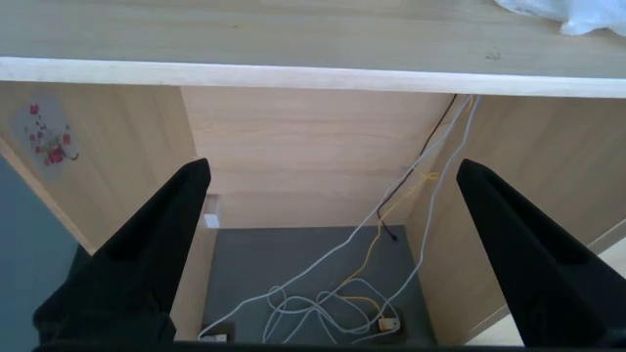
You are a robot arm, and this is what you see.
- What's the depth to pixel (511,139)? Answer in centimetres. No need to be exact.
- 79 centimetres
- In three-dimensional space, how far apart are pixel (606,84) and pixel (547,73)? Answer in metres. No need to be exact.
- 0.06 metres
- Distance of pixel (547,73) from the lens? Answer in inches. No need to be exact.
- 12 inches
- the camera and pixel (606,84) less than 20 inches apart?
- Yes
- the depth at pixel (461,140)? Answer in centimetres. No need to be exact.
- 98 centimetres
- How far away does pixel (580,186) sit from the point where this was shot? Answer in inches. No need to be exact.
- 24 inches
